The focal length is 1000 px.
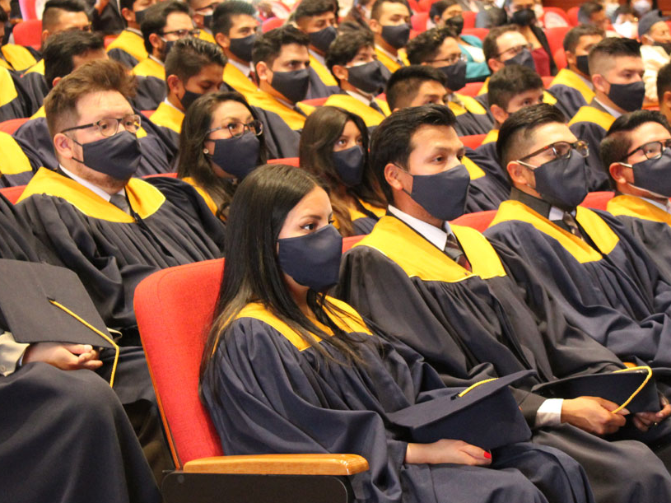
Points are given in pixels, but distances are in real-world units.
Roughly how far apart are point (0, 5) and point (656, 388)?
4.36m

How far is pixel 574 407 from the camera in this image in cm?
232

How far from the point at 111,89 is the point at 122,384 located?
1.03 metres

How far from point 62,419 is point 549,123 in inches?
66.7

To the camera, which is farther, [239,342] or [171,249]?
[171,249]

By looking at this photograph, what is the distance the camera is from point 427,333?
244 centimetres

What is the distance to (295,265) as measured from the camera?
7.32ft

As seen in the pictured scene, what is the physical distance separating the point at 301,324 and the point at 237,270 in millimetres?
190

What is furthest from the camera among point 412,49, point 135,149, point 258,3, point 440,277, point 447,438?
point 258,3

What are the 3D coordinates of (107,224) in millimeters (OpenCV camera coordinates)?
(-689, -82, 3073)

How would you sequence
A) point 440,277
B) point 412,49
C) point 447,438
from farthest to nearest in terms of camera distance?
point 412,49 > point 440,277 > point 447,438

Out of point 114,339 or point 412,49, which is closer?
point 114,339

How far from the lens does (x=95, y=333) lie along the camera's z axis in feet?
7.93

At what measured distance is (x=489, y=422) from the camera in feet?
6.79

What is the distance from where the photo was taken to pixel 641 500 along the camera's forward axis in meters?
2.13

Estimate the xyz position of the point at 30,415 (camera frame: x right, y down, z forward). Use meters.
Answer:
(-0.68, 0.37, 2.26)

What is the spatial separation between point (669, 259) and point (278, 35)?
105 inches

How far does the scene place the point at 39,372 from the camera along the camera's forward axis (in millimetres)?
2269

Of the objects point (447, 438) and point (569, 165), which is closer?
point (447, 438)

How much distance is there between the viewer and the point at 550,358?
2.65 m

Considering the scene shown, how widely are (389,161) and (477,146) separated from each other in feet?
7.33

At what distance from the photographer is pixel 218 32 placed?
5.95m

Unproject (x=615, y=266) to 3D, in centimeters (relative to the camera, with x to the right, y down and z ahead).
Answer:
(86, 5, 301)
